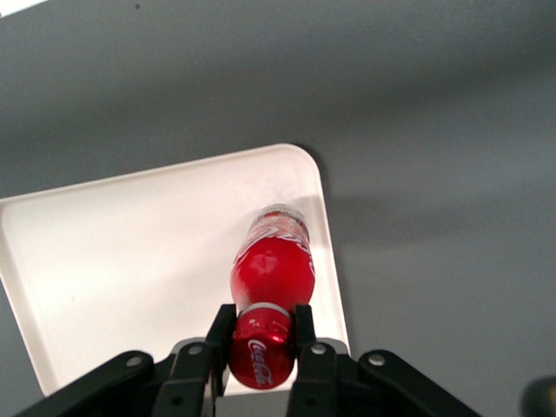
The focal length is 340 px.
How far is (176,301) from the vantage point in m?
0.37

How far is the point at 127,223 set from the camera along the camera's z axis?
0.36m

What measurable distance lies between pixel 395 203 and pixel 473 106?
11.4 cm

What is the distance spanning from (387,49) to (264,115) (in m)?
0.13

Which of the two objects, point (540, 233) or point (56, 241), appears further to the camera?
point (56, 241)

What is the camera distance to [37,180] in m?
0.36

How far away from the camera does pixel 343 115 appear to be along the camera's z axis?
319mm

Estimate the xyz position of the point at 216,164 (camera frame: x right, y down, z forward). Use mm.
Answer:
(-66, -45, 338)

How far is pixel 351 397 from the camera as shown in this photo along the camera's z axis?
0.320ft

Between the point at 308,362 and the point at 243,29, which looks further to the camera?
the point at 243,29

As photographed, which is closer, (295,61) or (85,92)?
(295,61)

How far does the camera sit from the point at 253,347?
0.396 ft

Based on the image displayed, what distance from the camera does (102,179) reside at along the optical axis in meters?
0.35

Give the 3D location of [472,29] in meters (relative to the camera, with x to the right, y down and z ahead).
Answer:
(0.169, -0.160, 0.296)

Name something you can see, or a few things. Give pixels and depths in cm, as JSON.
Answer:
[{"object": "bottle", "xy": [272, 265], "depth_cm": 17.1}, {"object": "tray", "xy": [131, 260], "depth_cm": 36.7}]

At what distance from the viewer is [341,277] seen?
35.3cm

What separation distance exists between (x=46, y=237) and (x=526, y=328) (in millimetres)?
529

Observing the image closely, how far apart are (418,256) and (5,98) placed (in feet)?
1.49
